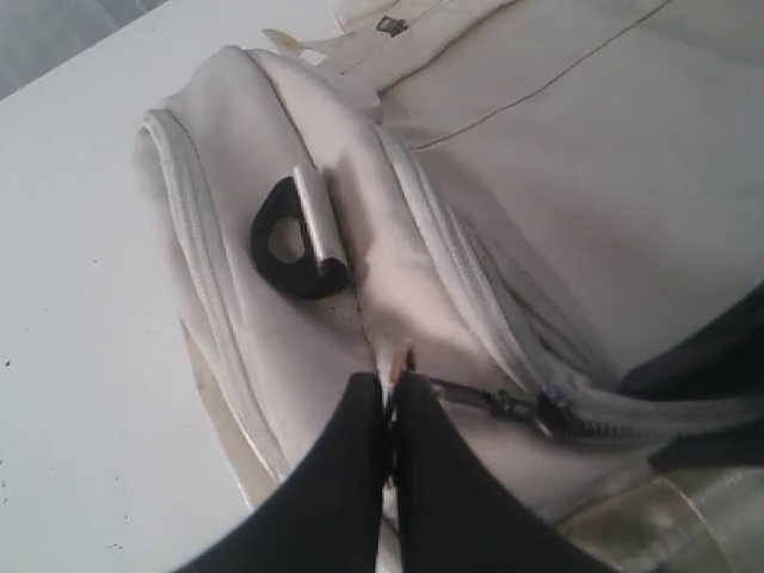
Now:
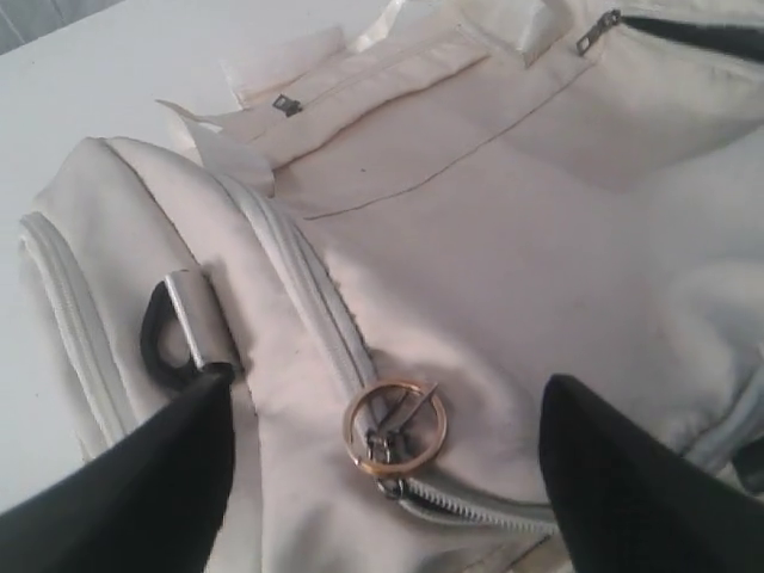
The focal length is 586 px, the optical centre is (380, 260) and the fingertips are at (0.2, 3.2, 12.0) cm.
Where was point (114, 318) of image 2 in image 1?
[227, 209]
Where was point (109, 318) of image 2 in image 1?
[222, 209]
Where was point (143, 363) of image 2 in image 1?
[252, 254]
